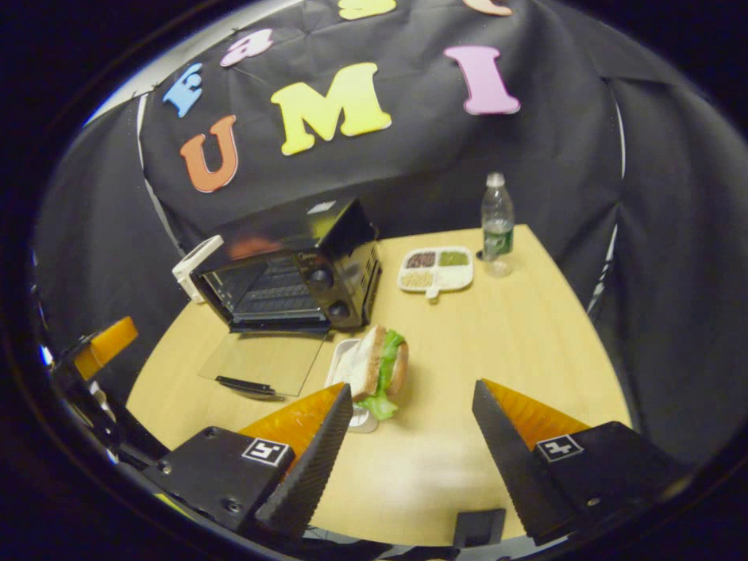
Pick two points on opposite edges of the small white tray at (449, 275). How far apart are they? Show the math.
Physical size ≈ 15.7 cm
Edge pixels: (399, 272), (472, 272)
Apparent size = 472 - 399 = 73 px
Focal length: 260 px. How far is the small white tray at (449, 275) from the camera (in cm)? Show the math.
Distance = focal length · physical size / apparent size = 260 · 15.7 / 73 = 55.9 cm
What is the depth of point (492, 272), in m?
0.49
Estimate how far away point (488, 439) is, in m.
0.11
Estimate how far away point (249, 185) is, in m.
0.72
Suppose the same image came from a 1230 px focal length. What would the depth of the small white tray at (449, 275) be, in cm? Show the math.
Distance = focal length · physical size / apparent size = 1230 · 15.7 / 73 = 264.5 cm
